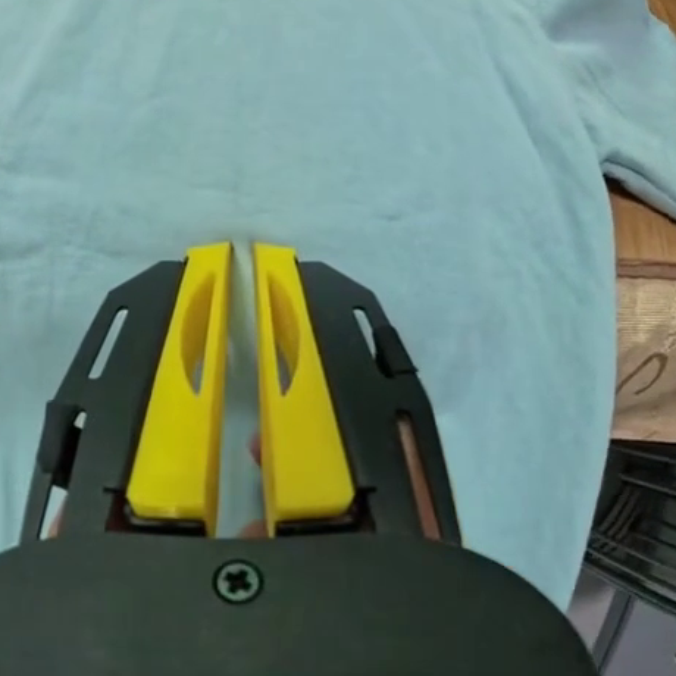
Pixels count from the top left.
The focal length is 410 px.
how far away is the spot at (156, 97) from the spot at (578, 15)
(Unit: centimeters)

about 35.3 cm

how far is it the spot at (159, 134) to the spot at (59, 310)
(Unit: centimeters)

about 11.0 cm

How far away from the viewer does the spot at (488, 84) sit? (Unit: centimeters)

about 23.3 cm

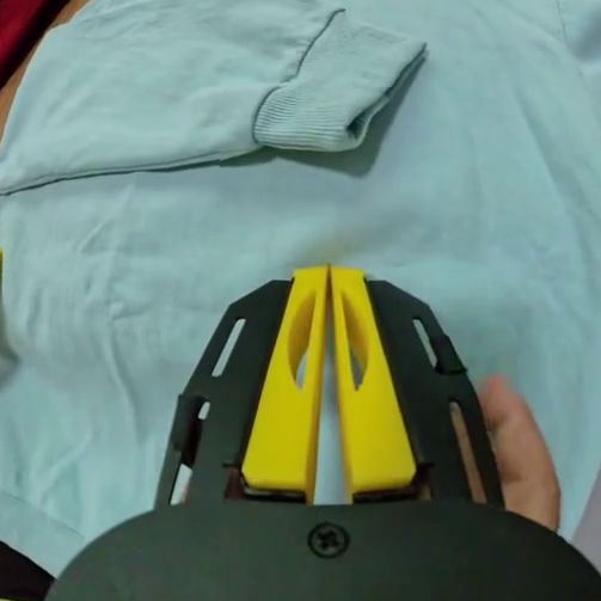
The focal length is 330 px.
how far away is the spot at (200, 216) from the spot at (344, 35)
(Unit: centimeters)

about 18.8 cm

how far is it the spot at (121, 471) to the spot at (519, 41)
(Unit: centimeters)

about 51.1 cm

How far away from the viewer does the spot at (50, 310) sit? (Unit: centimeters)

about 29.6 cm

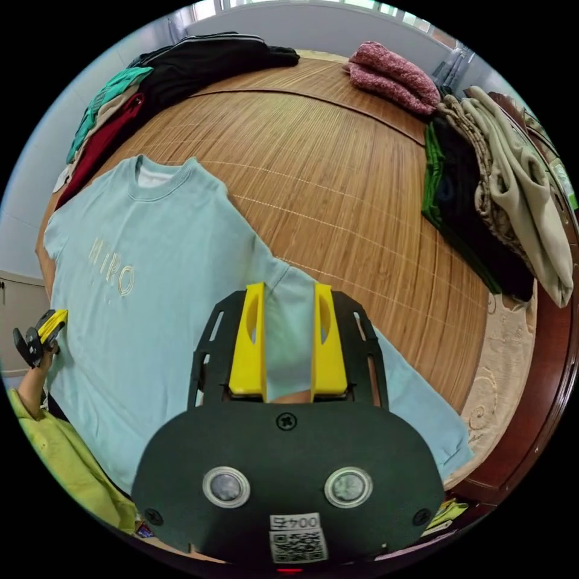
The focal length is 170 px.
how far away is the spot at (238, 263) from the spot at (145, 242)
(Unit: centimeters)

about 18.5 cm

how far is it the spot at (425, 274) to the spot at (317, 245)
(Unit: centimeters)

about 19.4 cm

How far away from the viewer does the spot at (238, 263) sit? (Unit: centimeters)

about 21.0 cm

